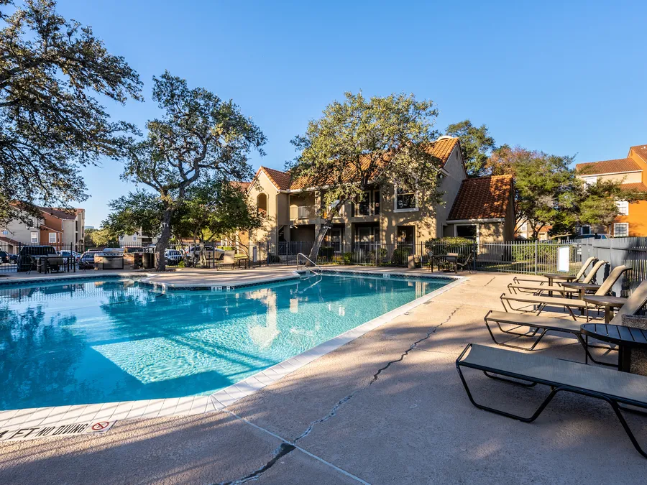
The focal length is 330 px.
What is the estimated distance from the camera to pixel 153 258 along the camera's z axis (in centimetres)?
2076

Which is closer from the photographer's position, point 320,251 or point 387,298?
point 387,298

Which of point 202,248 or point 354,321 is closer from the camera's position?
point 354,321

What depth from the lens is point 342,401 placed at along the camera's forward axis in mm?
3074

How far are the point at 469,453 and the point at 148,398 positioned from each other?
3.98m

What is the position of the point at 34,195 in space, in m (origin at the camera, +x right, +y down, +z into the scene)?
(-14.84, -2.41, 16.68)

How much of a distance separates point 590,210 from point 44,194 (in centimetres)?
3222

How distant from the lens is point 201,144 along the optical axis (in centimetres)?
1869

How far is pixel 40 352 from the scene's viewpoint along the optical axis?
5.94 meters

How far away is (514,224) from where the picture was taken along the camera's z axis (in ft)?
79.2

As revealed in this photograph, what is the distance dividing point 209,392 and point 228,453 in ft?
8.12

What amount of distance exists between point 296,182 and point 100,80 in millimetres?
13802

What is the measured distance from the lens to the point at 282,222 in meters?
26.3

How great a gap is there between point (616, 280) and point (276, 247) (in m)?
21.6

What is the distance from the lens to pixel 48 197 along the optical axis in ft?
55.6

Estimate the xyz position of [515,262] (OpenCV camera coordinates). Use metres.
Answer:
(10.19, 1.07, 17.91)

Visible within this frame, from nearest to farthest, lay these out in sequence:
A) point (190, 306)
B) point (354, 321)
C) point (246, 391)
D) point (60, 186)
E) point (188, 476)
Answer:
point (188, 476) → point (246, 391) → point (354, 321) → point (190, 306) → point (60, 186)

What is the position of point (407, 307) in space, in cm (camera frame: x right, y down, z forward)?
(185, 145, 740)

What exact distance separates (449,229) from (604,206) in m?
10.3

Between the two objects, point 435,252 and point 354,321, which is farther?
point 435,252

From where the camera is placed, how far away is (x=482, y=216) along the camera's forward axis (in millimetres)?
20320

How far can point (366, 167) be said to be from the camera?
19.6 m

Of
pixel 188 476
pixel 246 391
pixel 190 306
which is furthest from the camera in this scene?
pixel 190 306
